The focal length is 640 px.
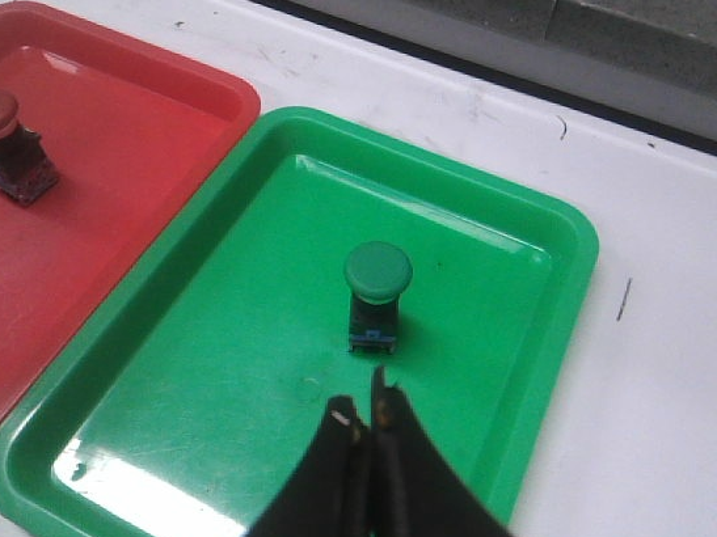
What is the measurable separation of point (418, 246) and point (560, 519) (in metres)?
0.20

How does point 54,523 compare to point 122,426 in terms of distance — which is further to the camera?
point 122,426

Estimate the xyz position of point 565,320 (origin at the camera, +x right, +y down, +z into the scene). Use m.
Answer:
(0.128, 0.032, 0.401)

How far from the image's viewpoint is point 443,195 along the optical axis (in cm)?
47.1

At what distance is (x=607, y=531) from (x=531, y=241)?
0.19m

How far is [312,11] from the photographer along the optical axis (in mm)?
600

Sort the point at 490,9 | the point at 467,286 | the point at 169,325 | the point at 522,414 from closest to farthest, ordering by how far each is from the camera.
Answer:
the point at 522,414
the point at 169,325
the point at 467,286
the point at 490,9

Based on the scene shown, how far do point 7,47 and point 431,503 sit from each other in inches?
23.34

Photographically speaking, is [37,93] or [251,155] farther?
[37,93]

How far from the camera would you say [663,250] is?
0.47 meters

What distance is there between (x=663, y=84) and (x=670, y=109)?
30 mm

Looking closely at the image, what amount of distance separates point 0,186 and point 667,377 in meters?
0.46

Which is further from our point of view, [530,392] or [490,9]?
[490,9]

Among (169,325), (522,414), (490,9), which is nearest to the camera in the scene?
(522,414)

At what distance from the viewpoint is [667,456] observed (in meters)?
0.39

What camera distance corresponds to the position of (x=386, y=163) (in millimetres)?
476

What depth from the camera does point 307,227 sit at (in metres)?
0.46

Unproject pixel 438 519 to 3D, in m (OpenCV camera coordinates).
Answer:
(0.009, 0.029, 0.074)

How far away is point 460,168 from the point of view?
1.518ft

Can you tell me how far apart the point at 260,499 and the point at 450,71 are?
389 millimetres

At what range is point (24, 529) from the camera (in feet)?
1.06

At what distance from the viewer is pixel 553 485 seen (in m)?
0.37

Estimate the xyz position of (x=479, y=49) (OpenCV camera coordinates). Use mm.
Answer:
(102, -186, 548)
